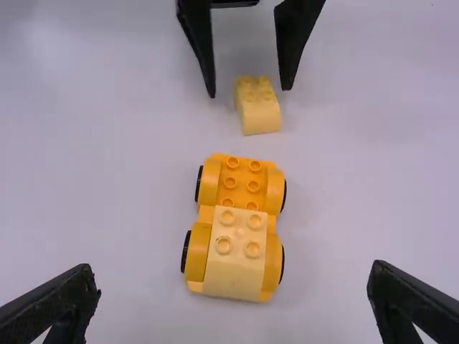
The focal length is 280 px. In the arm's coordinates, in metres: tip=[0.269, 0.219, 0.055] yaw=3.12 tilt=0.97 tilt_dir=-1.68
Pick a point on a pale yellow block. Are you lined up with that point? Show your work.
Pale yellow block: pixel (237, 257)
Where the gripper would land, going straight down: (214, 304)
Gap right in the image ≈ 0.010 m
Gap up in the image ≈ 0.020 m
Image right, in the arm's axes = (cos(yaw), sin(yaw)) = (cos(3.12), sin(3.12)) = (-1.000, 0.022)
Image up, in the arm's axes = (-sin(yaw), cos(yaw)) = (-0.022, -1.000)
Move = gap right × image right + gap up × image up = 0.010 × (-1.000, 0.022) + 0.020 × (-0.022, -1.000) = (-0.010, -0.020) m
New position = tip + move = (0.269, 0.219) + (-0.010, -0.020) = (0.259, 0.199) m
Length of the move = √((-0.010)² + (-0.020)²) = 0.022 m
Lined up (within 0.02 m)? 0.022 ≥ 0.02, so no
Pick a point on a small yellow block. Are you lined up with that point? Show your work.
Small yellow block: pixel (255, 99)
Where the gripper would land, going straight down: (214, 304)
Gap right in the image ≈ 0.030 m
Gap up in the image ≈ 0.153 m
Image right, in the arm's axes = (cos(yaw), sin(yaw)) = (cos(3.12), sin(3.12)) = (-1.000, 0.022)
Image up, in the arm's axes = (-sin(yaw), cos(yaw)) = (-0.022, -1.000)
Move = gap right × image right + gap up × image up = 0.030 × (-1.000, 0.022) + 0.153 × (-0.022, -1.000) = (-0.033, -0.152) m
New position = tip + move = (0.269, 0.219) + (-0.033, -0.152) = (0.236, 0.067) m
Length of the move = √((-0.033)² + (-0.152)²) = 0.156 m
Lined up (within 0.02 m)? 0.156 ≥ 0.02, so no
